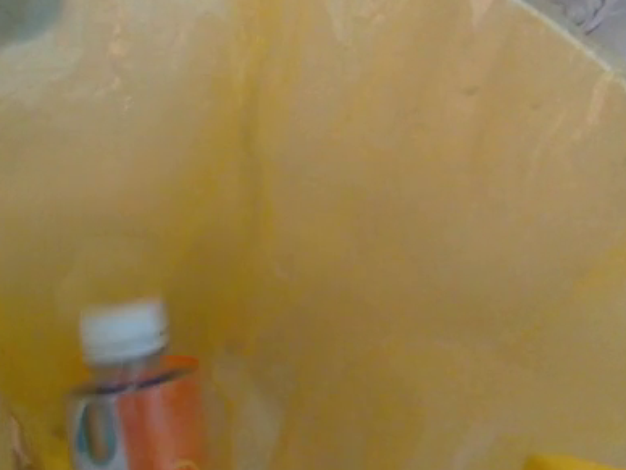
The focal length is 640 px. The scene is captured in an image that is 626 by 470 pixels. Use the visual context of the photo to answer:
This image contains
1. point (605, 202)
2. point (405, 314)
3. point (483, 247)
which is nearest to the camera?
point (605, 202)

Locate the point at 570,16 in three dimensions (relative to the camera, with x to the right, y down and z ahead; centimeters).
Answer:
(8.6, -7.4, 22.6)

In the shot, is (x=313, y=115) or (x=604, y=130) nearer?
(x=604, y=130)

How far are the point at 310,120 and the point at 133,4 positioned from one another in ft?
0.235

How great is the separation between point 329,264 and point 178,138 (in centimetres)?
8.4

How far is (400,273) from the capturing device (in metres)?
0.247

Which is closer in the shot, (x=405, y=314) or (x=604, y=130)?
(x=604, y=130)

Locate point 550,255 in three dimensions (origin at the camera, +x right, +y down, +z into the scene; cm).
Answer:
(7.1, 0.6, 19.8)

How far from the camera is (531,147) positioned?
0.653 feet

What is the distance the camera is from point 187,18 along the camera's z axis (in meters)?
0.200

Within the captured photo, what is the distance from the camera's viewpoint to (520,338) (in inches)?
8.33

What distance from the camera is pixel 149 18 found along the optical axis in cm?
19.6

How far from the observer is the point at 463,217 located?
8.64 inches

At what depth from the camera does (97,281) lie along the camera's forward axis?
0.276 metres

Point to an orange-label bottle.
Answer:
[139, 430]

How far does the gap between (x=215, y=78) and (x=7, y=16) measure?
69 mm

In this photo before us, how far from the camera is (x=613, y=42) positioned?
0.742 ft

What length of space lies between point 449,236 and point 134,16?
12.7cm
